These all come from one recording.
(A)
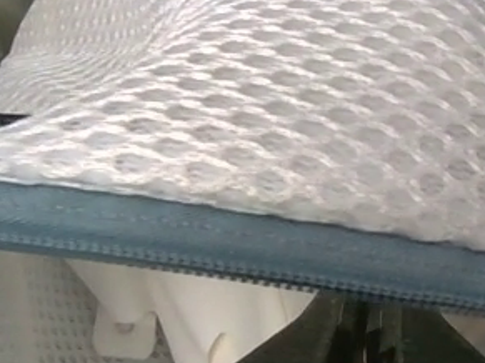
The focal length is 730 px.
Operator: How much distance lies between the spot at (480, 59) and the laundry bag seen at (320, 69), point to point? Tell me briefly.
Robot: 0.025 m or so.
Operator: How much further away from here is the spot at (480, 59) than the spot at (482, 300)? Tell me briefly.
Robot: Approximately 0.022 m.
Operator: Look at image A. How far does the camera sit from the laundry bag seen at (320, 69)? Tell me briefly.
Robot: 0.095 m from the camera.
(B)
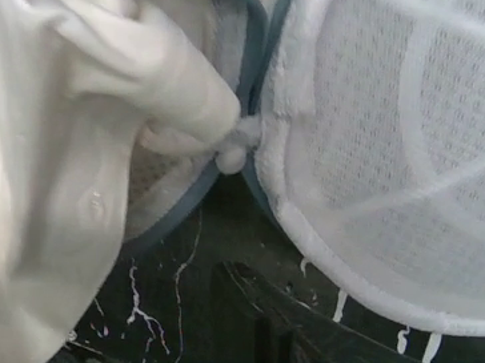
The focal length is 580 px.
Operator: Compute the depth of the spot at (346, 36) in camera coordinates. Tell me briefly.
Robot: 0.150 m or so.
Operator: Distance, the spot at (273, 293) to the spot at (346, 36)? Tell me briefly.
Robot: 0.068 m or so.
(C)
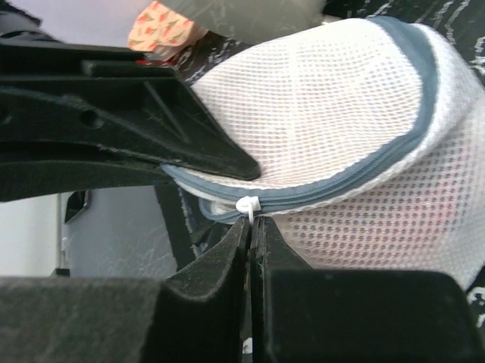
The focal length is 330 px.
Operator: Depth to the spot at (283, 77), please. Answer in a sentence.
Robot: It's roughly 0.197 m from the lens.
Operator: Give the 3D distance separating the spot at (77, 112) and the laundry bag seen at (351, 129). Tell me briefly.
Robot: Around 0.126 m.
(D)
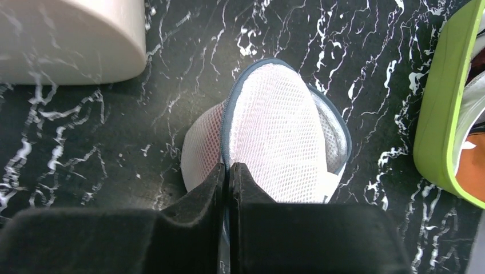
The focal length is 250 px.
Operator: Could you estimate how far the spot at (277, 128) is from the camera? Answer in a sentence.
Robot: That's 0.180 m.
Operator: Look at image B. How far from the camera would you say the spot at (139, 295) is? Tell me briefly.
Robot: 0.248 m.
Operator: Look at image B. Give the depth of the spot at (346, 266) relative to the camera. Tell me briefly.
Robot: About 0.173 m.
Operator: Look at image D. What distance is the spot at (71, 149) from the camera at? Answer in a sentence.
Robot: It's roughly 0.300 m from the lens.
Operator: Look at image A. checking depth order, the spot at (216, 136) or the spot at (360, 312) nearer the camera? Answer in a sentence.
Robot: The spot at (216, 136) is nearer.
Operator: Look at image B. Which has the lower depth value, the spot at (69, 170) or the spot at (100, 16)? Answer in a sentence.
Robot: It looks like the spot at (100, 16) is nearer.
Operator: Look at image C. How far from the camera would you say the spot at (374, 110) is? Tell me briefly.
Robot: Depth: 0.164 m.
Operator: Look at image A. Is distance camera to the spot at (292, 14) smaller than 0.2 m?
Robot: Yes.
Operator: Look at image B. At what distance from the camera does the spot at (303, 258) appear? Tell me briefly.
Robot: Somewhere near 0.226 m.
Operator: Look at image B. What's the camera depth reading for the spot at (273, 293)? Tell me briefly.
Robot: 0.119 m.
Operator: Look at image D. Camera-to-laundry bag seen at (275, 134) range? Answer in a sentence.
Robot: It's about 0.179 m away.
